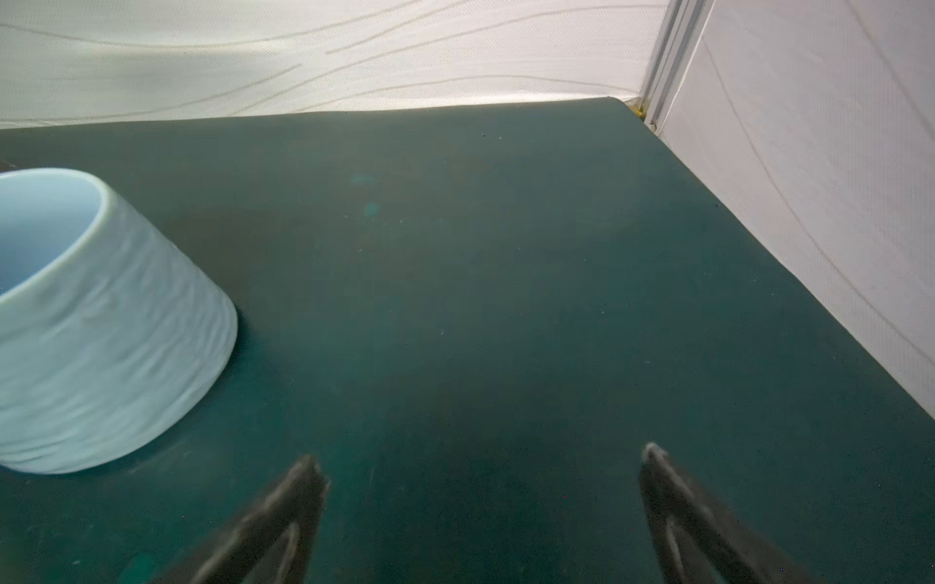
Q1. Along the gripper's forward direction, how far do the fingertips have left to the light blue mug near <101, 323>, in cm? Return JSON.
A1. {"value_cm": 4.4}

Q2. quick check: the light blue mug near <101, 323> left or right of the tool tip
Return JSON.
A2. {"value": "left"}

